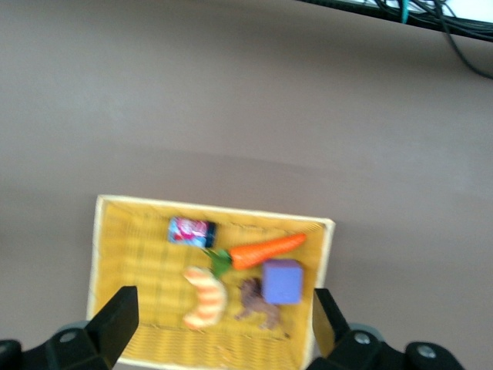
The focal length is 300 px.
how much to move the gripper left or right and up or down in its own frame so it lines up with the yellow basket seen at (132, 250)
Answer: Left 0.199 meters; down 0.105 meters
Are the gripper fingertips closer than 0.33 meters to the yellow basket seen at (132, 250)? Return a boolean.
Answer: False
